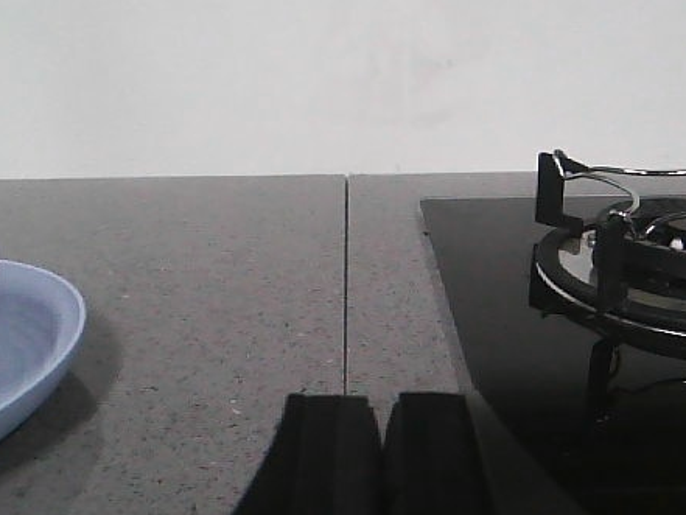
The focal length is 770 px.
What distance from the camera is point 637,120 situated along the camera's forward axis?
686mm

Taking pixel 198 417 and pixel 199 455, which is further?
pixel 198 417

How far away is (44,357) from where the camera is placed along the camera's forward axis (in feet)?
1.197

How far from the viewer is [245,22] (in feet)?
2.183

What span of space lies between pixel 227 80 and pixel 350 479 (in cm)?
62.8

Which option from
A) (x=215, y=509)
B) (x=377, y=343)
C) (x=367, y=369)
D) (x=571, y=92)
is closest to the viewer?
(x=215, y=509)

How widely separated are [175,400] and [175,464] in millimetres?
48

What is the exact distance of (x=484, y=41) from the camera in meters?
0.665

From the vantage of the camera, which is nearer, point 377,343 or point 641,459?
point 641,459

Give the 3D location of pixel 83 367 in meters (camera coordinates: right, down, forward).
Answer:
(-0.123, 0.053, 0.381)

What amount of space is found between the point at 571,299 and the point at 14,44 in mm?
519

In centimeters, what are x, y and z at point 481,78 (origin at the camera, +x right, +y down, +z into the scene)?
(12.3, -15.8, 67.7)

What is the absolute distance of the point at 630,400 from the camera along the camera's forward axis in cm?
33.5

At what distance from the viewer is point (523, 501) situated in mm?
86

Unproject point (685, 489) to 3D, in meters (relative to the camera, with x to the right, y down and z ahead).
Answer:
(0.126, 0.085, 0.281)

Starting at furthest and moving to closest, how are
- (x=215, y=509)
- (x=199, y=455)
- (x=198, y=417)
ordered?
(x=198, y=417), (x=199, y=455), (x=215, y=509)

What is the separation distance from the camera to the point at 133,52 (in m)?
0.677

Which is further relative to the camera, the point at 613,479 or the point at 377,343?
the point at 377,343

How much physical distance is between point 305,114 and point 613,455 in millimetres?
464

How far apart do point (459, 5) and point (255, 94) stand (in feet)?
0.631

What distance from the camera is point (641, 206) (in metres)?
0.495

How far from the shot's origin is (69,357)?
336mm

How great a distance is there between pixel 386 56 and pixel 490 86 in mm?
96
